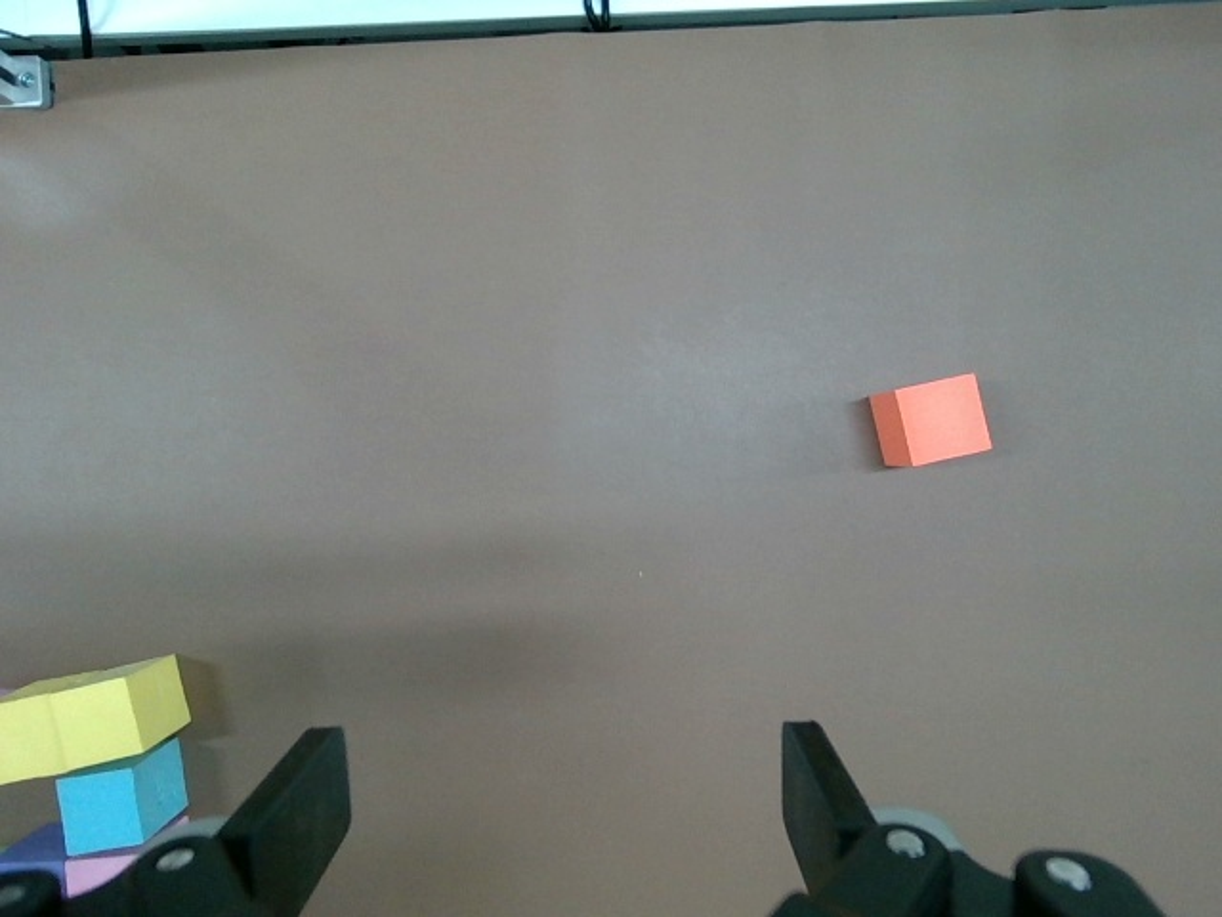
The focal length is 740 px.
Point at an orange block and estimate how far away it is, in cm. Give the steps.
Position in the image: (930, 421)
Edge pixels: (922, 385), (939, 460)
Size in pixels = √((939 - 922)² + (460 - 385)²) = 77 px
Actual size ≈ 5.7 cm
Distance from the camera = focal length · actual size / size in pixels = 740 · 5.7 / 77 = 54.8 cm
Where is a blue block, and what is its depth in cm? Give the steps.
Position in the image: (117, 803)
Edge pixels: (111, 764), (138, 843)
Size in pixels = √((138 - 111)² + (843 - 764)²) = 83 px
Actual size ≈ 6.3 cm
Distance from the camera = focal length · actual size / size in pixels = 740 · 6.3 / 83 = 56.2 cm
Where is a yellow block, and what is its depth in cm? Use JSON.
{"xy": [96, 717], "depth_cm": 55.1}
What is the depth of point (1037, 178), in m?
0.60
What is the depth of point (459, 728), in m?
0.61
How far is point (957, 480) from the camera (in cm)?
60.5
